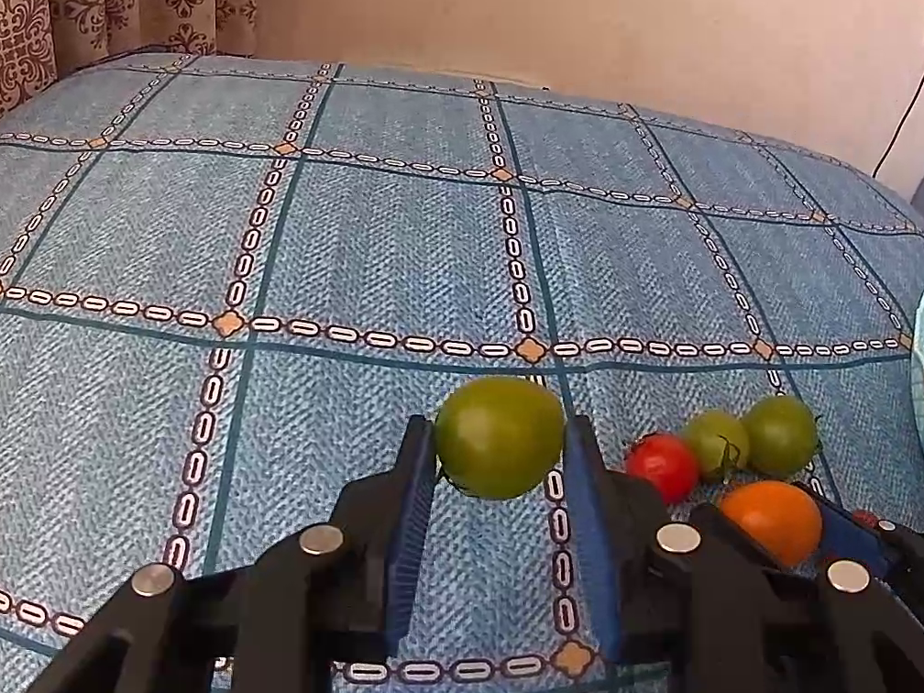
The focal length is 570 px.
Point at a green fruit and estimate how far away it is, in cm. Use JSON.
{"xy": [499, 430], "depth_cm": 11.7}
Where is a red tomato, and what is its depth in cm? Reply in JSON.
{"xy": [662, 459], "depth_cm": 19.0}
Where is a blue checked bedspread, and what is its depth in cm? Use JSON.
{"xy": [178, 302], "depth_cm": 21.2}
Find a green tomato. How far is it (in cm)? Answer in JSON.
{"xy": [718, 438], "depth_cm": 19.6}
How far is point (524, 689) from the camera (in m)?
0.140
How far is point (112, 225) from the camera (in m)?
0.229
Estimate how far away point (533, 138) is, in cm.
38.4
